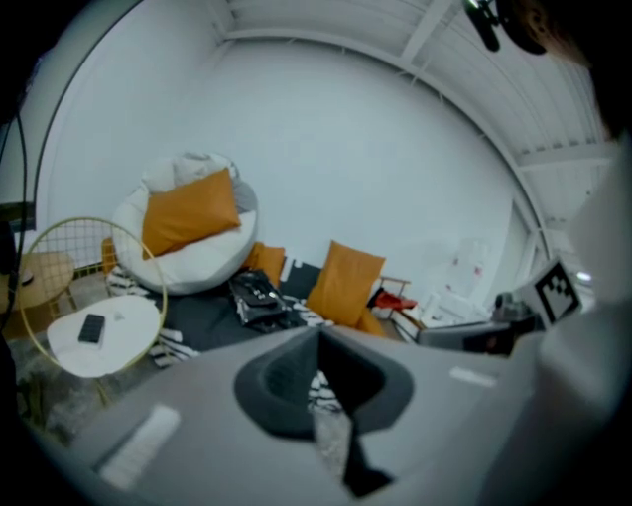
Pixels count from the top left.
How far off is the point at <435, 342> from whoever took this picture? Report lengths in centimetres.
Approximately 14.9 centimetres
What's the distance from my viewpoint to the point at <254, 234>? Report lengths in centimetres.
Approximately 75.0 centimetres
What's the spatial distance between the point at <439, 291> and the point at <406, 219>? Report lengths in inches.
Approximately 26.3 inches
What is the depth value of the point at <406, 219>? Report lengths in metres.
Approximately 1.031 metres
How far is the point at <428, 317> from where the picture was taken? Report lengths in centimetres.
Approximately 72.5 centimetres
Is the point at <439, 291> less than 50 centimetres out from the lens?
No
